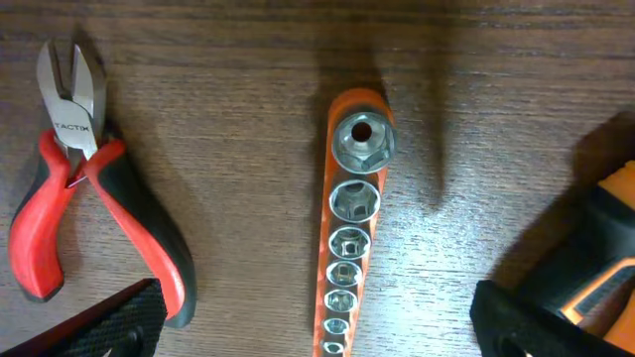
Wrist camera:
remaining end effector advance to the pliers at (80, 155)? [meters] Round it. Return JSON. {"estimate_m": 0.02}
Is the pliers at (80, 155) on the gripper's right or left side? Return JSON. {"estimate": "left"}
